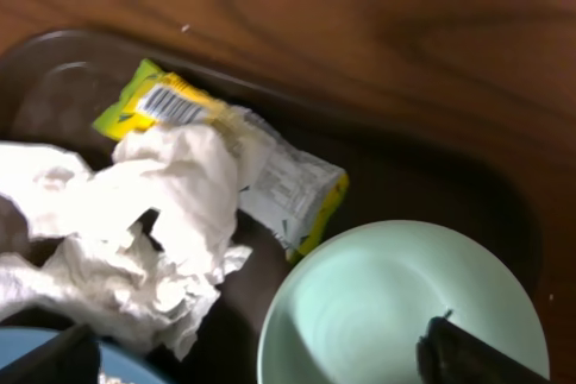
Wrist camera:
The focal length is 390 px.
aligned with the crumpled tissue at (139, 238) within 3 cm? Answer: no
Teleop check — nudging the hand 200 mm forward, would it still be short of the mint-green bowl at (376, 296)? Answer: no
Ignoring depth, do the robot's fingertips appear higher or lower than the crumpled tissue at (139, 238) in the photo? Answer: lower
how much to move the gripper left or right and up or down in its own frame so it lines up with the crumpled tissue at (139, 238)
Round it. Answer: left by 6 cm, down by 2 cm
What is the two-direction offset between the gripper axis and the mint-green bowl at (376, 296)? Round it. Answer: right by 7 cm, down by 6 cm
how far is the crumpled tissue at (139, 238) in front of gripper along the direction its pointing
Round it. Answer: roughly 10 cm
